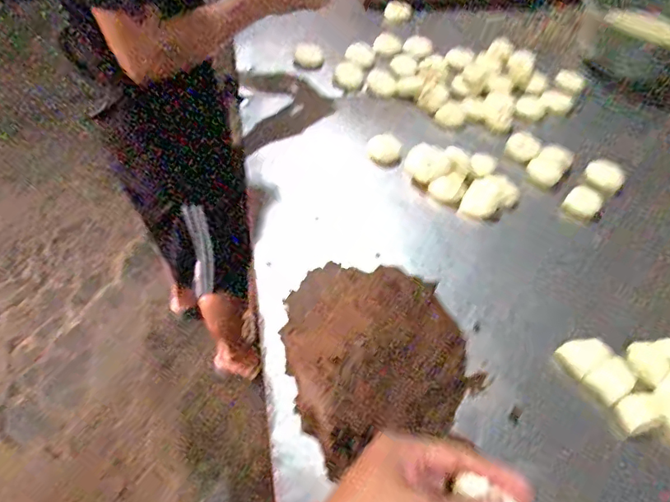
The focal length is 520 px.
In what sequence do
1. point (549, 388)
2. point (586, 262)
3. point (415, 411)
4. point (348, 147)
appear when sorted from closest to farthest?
1. point (415, 411)
2. point (549, 388)
3. point (586, 262)
4. point (348, 147)

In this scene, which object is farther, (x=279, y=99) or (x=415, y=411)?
(x=279, y=99)

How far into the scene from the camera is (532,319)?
741mm

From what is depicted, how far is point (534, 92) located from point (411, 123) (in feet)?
1.022

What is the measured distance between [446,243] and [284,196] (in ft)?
0.901

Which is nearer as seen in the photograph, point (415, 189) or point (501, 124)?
point (415, 189)

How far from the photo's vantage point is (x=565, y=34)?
48.81 inches

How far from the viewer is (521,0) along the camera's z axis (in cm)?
124.1

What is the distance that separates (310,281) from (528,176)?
1.486 ft

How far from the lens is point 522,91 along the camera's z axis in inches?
42.97

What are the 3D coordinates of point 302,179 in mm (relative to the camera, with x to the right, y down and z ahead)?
(-55, -120, 882)

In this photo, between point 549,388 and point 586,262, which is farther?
point 586,262

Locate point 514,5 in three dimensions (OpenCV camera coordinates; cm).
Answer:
(42.8, -58.5, 124.9)

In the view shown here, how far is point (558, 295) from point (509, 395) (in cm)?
20.1

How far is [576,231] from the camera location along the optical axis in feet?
2.809

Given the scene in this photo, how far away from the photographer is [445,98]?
1.015m

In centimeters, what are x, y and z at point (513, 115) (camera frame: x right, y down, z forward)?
(35.1, -26.7, 103.5)

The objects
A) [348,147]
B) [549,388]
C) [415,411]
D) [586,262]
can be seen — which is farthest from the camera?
[348,147]

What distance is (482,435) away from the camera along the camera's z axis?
24.71 inches

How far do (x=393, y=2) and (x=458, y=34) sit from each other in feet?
0.577

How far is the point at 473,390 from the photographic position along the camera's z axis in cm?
66.0

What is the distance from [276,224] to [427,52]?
0.557 m

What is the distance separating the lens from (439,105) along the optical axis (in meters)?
1.002
